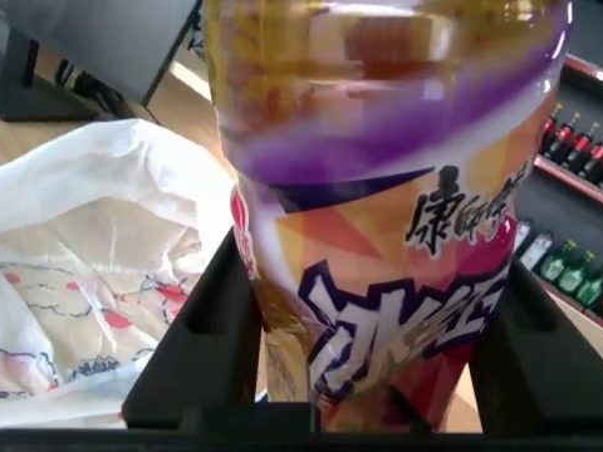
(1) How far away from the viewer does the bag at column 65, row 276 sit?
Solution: 402 mm
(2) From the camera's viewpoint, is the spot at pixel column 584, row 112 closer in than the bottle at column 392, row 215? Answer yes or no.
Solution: No
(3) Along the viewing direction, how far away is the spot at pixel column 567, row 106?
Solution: 1685 mm
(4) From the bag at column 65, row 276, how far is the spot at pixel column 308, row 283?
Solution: 398 mm
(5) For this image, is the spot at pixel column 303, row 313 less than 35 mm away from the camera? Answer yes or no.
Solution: No
